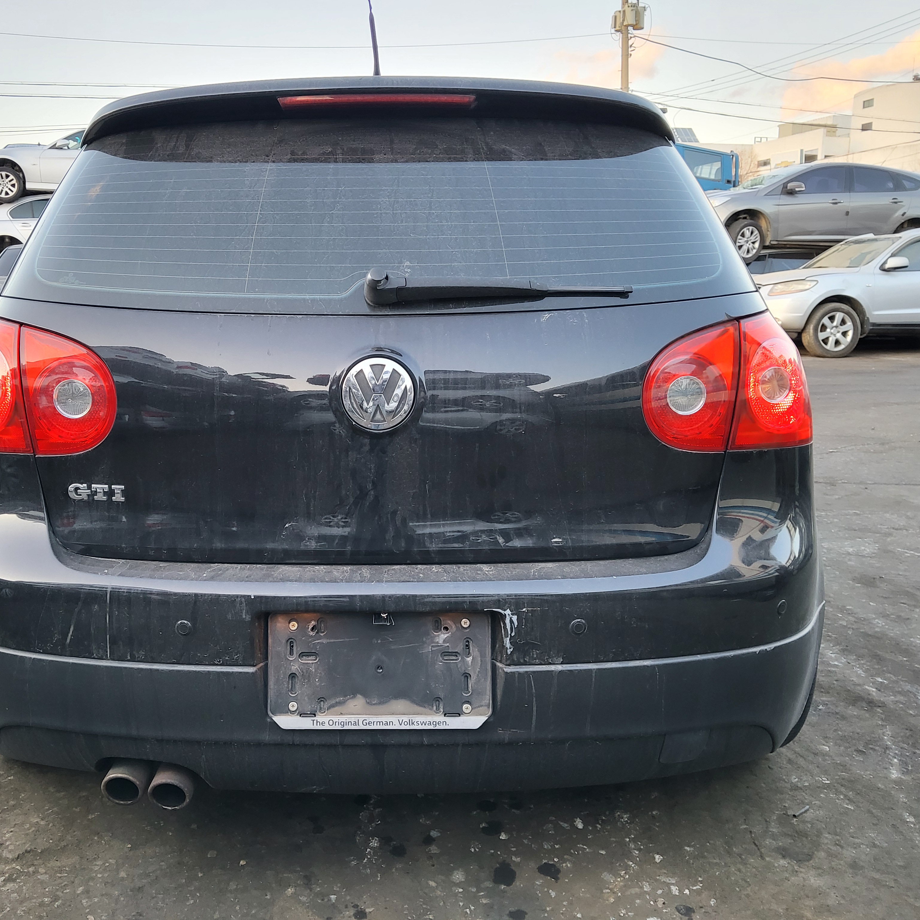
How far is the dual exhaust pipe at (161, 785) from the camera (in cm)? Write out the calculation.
Endpoints: (103, 779), (194, 788)
True span ≈ 15.1 cm
Apparent span = √((194 − 103)² + (788 − 779)²) = 91 px
Focal length ≈ 920 px
Depth = focal length × true span ÷ apparent span = 920 × 15.1 ÷ 91 = 152.7 cm
